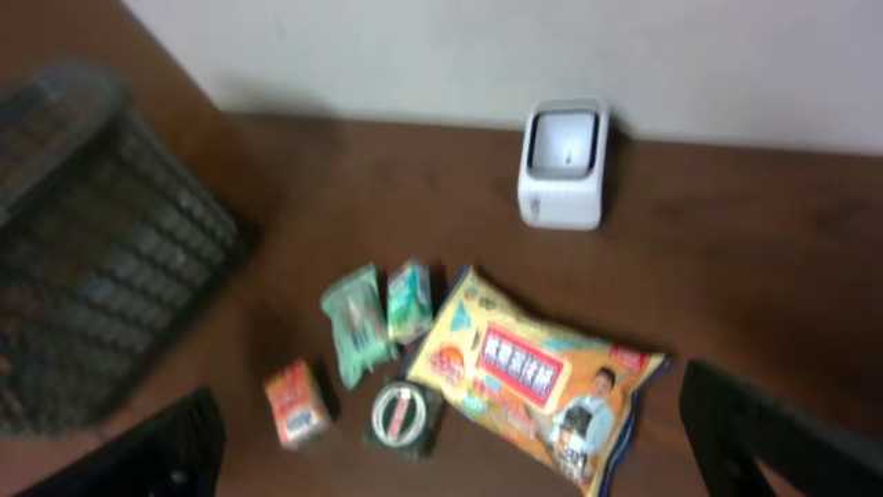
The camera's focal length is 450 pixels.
1. To bring the dark green packet near 406,412 into the middle of the view after focusing on the white scanner, should I tell the operator to pan left or right?
Left.
2. Would moving the gripper right in the camera's view bring it closer to the white scanner?
Yes.
3. If the items were listed from top to bottom as they appear in the image, would the white scanner come after the dark green packet near 406,412?
No.
